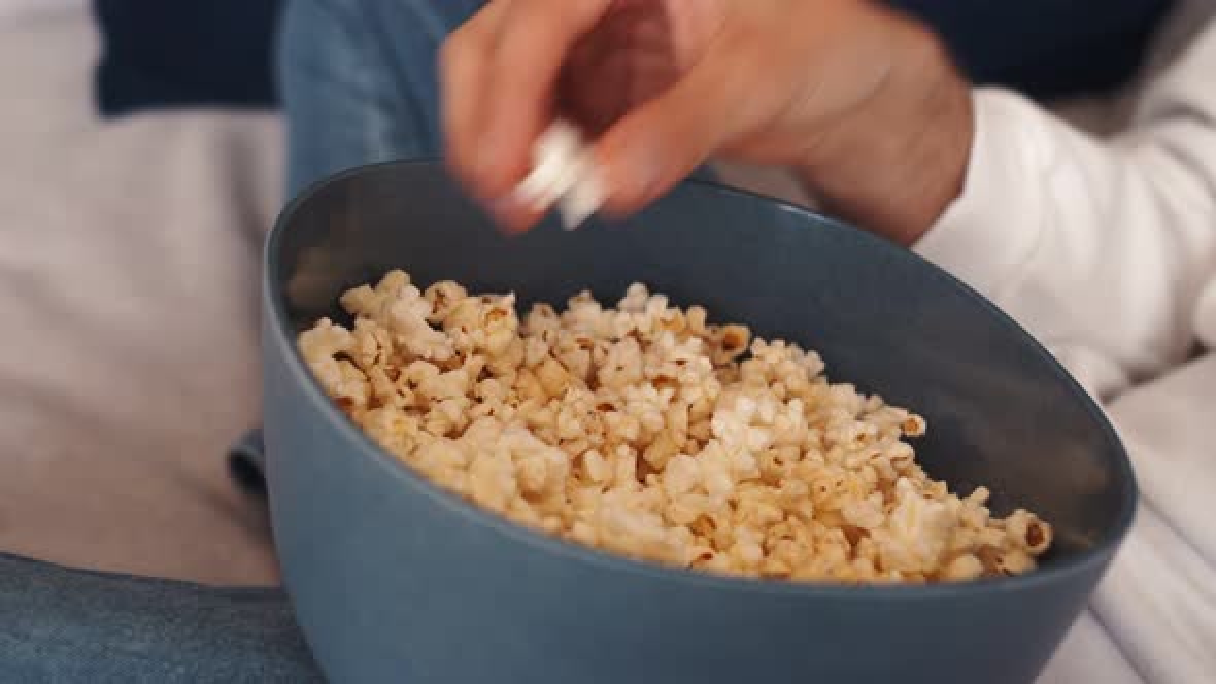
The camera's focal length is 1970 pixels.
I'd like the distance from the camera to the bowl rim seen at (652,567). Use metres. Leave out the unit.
0.535

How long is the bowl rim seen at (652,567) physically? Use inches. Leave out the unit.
9.8

